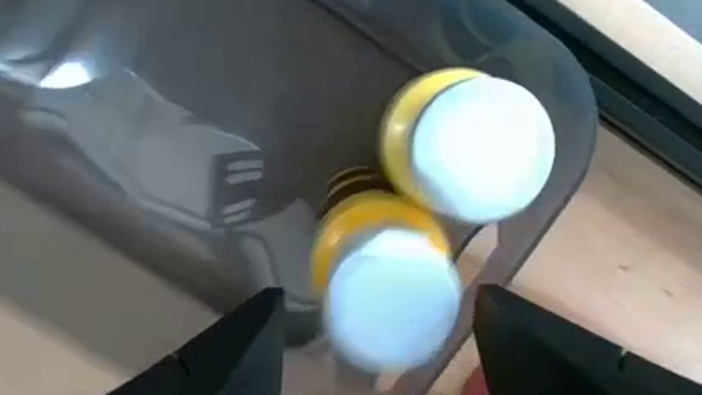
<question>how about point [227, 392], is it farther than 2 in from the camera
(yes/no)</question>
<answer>yes</answer>
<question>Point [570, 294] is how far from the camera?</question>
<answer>roughly 8.5 in</answer>
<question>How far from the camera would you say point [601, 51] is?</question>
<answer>roughly 7.3 in</answer>
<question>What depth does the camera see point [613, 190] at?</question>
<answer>roughly 8.2 in</answer>
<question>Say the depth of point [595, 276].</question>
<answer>roughly 8.5 in</answer>
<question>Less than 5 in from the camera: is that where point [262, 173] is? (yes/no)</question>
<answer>no</answer>
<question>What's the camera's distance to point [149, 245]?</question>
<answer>roughly 8.2 in</answer>
